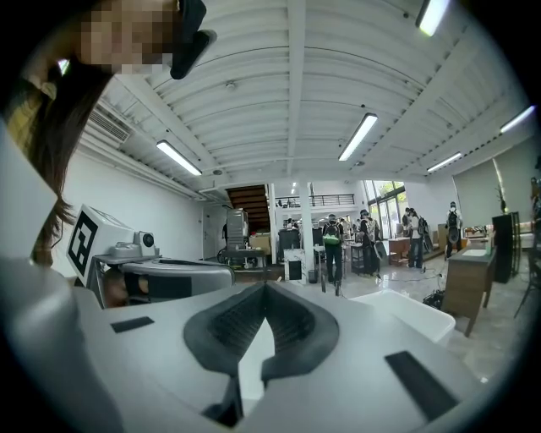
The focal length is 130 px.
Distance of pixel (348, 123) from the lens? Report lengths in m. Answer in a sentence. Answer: Pixel (348, 123) has a depth from the camera of 1.60 m.
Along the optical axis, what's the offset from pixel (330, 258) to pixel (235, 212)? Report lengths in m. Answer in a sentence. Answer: With pixel (330, 258) set to zero depth, pixel (235, 212) sits at 1.16 m.
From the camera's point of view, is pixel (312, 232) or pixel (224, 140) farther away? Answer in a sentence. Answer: Measured from the camera, the farther of pixel (224, 140) and pixel (312, 232) is pixel (312, 232).
